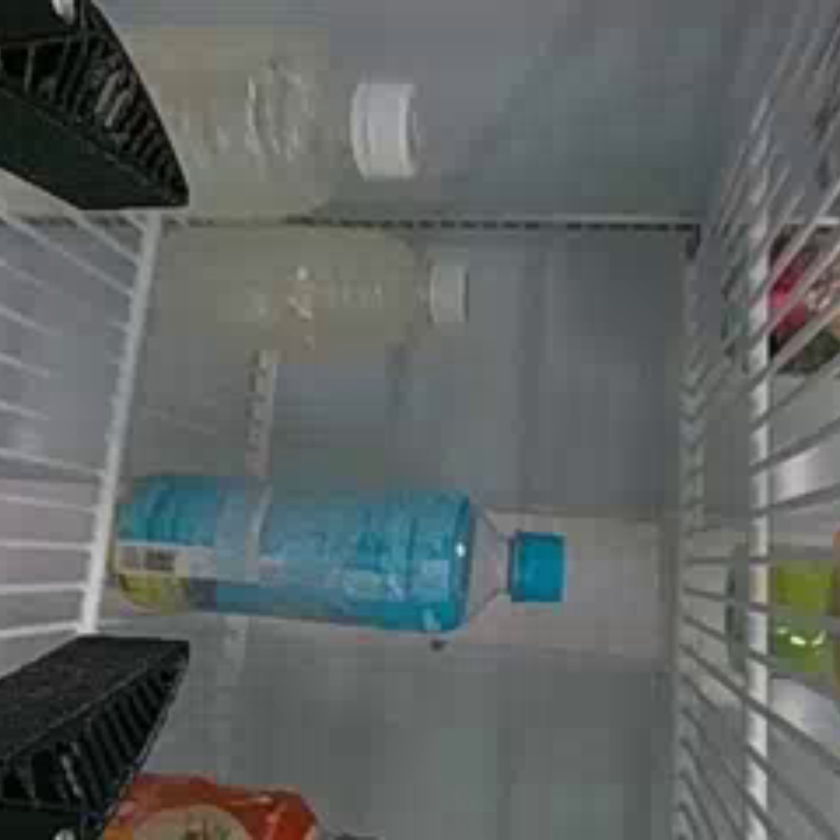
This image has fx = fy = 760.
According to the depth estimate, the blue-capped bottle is 317 millimetres from the camera.
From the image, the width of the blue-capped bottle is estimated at 58 millimetres.
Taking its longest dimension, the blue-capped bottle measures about 195 millimetres.
